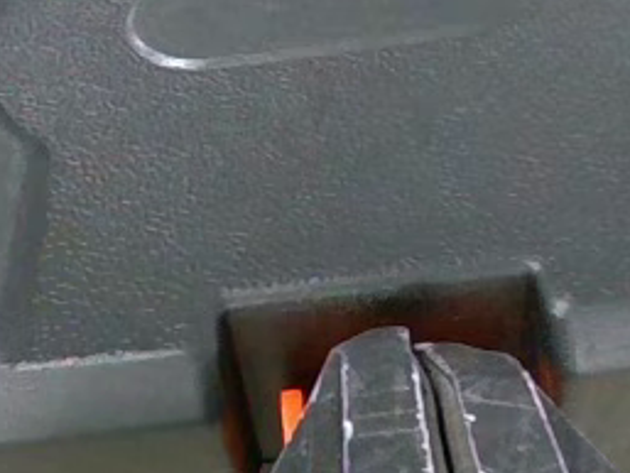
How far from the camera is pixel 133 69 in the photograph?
0.13 metres

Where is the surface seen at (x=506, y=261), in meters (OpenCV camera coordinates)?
(0.020, 0.003, 0.100)

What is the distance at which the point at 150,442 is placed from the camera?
0.316ft

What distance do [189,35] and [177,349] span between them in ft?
0.17

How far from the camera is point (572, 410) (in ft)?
0.30

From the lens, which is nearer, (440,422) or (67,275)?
(440,422)

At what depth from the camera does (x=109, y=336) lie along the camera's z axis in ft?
0.32

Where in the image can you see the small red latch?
[288,412]

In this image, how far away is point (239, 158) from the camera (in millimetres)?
114

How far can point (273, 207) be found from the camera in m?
0.11

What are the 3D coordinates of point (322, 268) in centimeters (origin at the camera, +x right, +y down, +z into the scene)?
(0.1, 0.3, 10.1)

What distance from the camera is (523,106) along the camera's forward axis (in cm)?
11.6

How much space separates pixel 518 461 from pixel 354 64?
68mm

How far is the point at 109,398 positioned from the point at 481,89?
0.188ft

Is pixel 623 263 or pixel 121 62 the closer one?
pixel 623 263

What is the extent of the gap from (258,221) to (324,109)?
0.02 m

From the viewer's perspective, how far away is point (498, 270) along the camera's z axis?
100 millimetres

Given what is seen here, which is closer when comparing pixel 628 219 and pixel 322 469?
pixel 322 469
